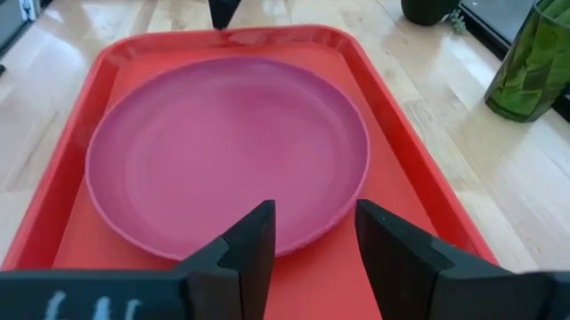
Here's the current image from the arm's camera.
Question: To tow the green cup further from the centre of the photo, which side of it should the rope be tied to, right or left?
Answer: Right

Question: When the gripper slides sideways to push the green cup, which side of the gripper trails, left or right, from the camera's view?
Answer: Left

